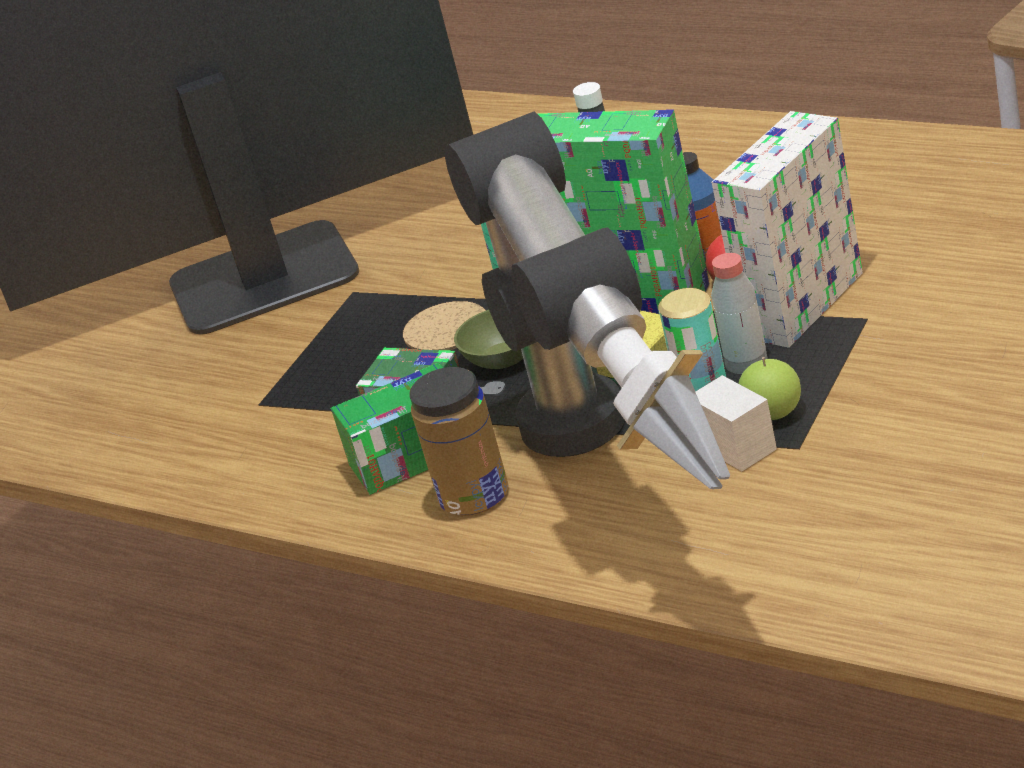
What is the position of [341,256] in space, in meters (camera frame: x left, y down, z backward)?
(0.210, -0.157, -2.715)

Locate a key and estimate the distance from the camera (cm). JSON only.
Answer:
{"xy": [493, 388], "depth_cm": 240.2}

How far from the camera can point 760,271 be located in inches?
90.77

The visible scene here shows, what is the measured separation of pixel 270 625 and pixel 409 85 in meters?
0.930

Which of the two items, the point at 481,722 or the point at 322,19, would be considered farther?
the point at 481,722

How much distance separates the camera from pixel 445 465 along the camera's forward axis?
218.7 cm

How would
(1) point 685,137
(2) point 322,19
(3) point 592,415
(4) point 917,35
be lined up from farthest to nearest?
(4) point 917,35, (1) point 685,137, (2) point 322,19, (3) point 592,415

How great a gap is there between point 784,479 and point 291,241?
2.847 feet

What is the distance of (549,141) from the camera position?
6.971ft

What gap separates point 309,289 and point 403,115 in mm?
241

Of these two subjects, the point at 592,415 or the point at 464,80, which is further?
the point at 464,80

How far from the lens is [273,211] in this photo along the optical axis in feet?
8.823

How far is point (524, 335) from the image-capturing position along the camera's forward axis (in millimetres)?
2189

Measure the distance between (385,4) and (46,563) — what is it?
127.9cm

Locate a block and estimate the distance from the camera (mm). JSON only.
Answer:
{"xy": [738, 422], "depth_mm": 2156}

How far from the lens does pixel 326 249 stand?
2739mm

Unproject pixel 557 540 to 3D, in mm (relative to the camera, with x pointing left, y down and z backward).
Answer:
(-45, 153, -2159)

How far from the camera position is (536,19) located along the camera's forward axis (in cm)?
479.2

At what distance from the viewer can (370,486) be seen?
2.286 meters
